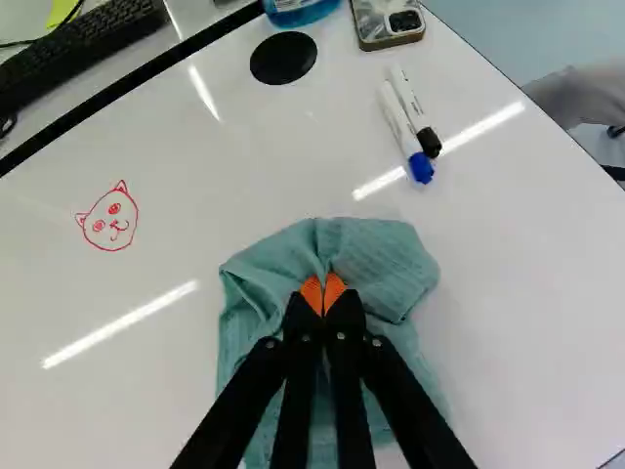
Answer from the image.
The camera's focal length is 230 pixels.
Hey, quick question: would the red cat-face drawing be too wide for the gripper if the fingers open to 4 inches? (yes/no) No
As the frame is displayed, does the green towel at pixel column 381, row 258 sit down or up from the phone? down
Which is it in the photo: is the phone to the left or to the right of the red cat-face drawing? right
